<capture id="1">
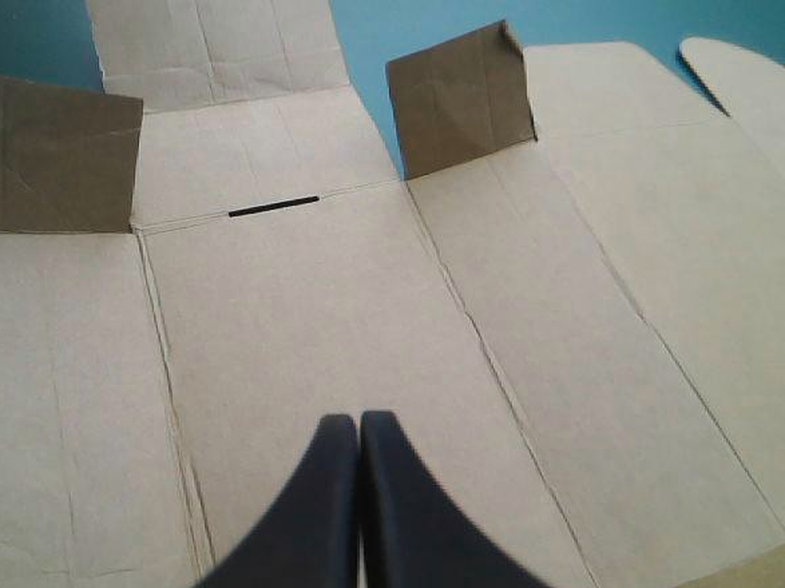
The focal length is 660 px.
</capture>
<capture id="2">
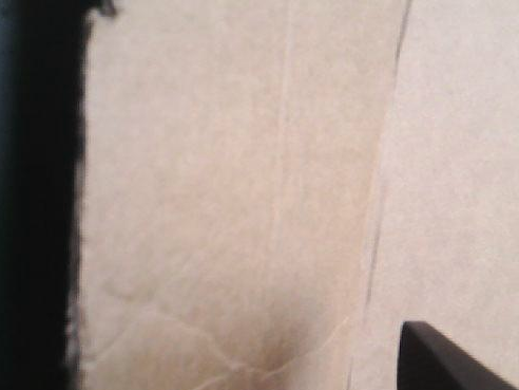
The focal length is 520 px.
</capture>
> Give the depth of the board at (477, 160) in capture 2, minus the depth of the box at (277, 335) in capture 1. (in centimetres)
-20 centimetres
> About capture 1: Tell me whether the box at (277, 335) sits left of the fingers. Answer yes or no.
Yes
